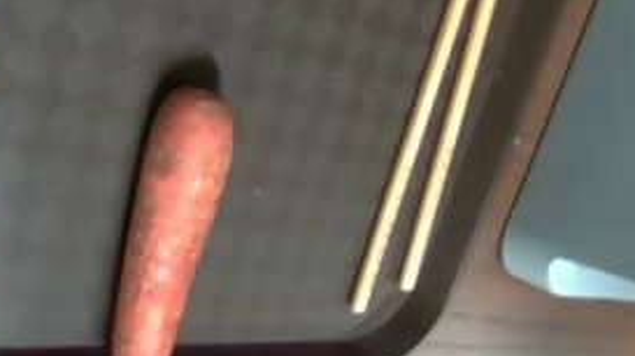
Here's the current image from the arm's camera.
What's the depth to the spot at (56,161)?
24.4cm
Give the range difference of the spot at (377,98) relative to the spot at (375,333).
-5.1cm
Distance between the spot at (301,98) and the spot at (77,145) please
8.9cm
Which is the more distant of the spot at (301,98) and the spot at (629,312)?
the spot at (629,312)
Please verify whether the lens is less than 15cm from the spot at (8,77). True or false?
false
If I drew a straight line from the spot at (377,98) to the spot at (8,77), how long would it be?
15.0cm
